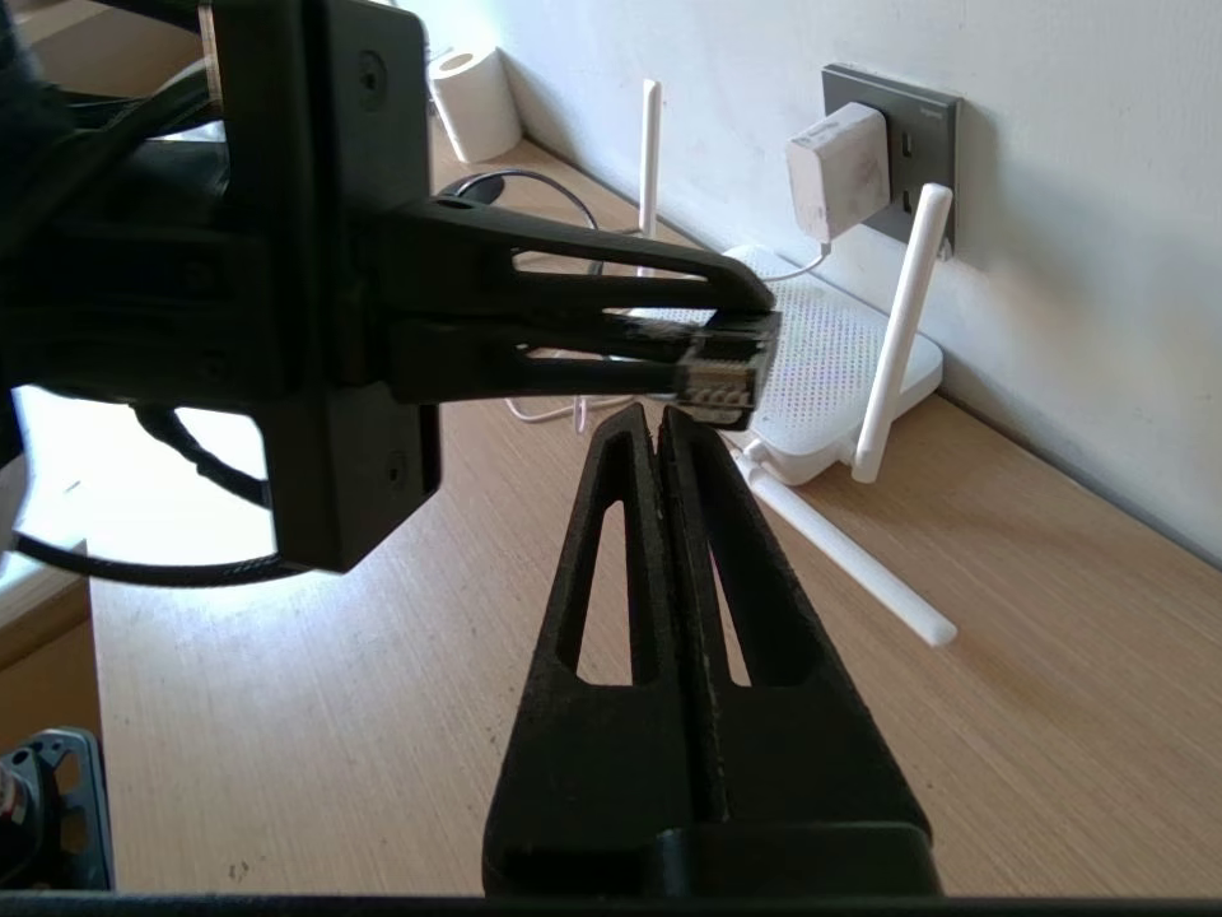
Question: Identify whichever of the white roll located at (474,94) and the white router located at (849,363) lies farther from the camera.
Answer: The white roll.

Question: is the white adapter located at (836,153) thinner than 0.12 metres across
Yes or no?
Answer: Yes.

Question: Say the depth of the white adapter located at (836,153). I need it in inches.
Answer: 16.5 inches.

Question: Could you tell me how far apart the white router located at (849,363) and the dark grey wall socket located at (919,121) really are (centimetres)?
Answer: 14.3 centimetres.

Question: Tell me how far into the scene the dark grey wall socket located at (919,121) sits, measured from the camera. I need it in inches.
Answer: 15.6 inches.

